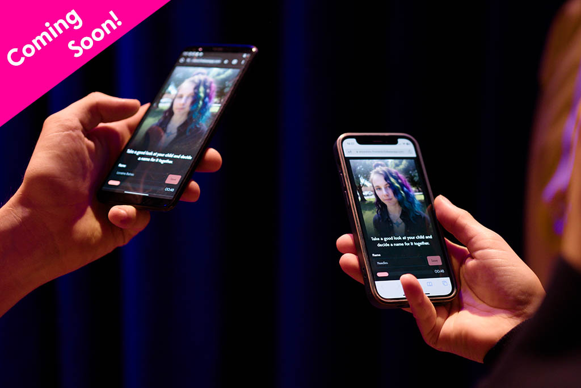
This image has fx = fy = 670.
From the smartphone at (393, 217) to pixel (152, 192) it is 20.8 cm.
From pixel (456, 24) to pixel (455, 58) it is 3.2 cm.
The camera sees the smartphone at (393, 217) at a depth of 54.0 cm.
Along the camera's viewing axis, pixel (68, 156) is 57.2 cm out.
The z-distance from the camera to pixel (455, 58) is 64.2 cm.
